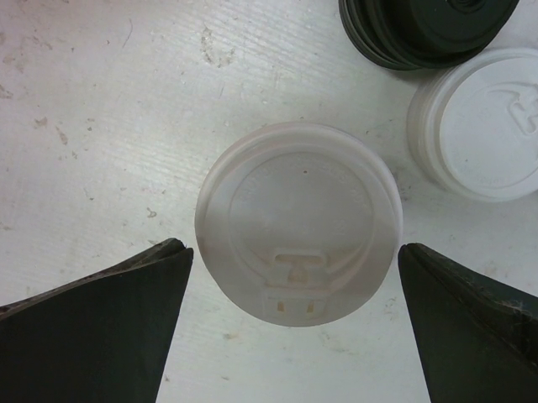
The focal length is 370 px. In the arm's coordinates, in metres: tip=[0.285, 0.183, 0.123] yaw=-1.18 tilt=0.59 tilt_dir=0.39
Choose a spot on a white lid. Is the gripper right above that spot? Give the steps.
White lid: at (298, 206)
Spot straight below the gripper: (292, 245)
Offset right in the image: about 0.002 m
Offset up in the image: about 0.016 m
Image right, in the arm's axes = (cos(yaw), sin(yaw)) = (cos(-1.18), sin(-1.18)) = (0.381, -0.925)
Image up, in the arm's axes = (-sin(yaw), cos(yaw)) = (0.925, 0.381)
Move = offset right * image right + offset up * image up = 0.002 * (0.381, -0.925) + 0.016 * (0.925, 0.381) = (0.016, 0.004) m
Goal = tip + move = (0.285, 0.183) + (0.016, 0.004) = (0.301, 0.187) m
Distance to move = sqrt(0.016^2 + 0.004^2) = 0.016 m
Lined up (within 0.02 m)? 0.016 < 0.02, so yes
